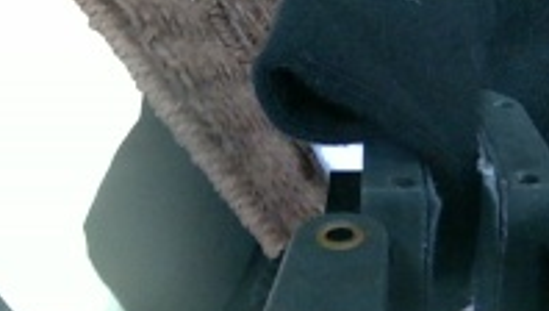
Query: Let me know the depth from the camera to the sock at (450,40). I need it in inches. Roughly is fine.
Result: 4 inches.
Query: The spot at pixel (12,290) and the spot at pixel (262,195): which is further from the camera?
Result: The spot at pixel (12,290).
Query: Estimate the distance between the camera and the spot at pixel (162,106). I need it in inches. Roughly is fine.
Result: 8 inches.
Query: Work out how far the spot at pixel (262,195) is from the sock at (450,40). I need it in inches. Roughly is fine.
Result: 5 inches.
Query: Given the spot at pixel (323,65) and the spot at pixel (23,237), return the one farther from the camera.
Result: The spot at pixel (23,237).
